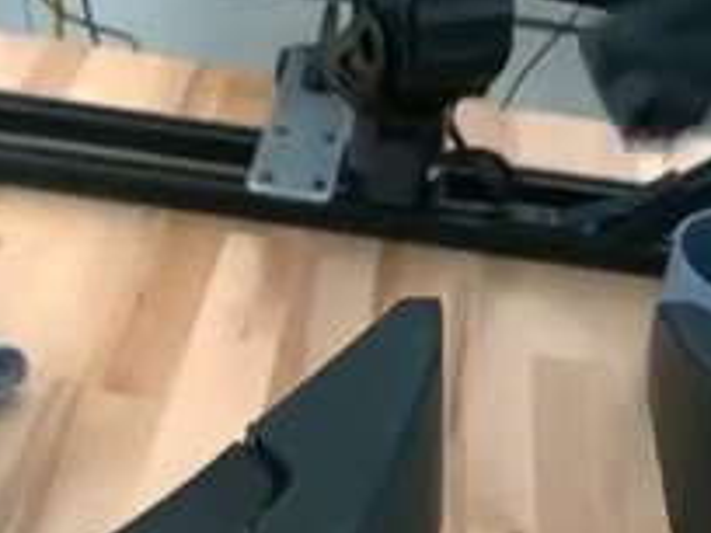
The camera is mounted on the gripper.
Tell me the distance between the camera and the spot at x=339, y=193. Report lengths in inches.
roughly 27.0 inches

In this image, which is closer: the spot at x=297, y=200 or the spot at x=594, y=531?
the spot at x=594, y=531

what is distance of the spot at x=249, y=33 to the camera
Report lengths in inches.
roughly 103.9 inches

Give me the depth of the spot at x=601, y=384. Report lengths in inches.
roughly 23.5 inches

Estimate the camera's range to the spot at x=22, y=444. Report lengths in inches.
roughly 20.9 inches

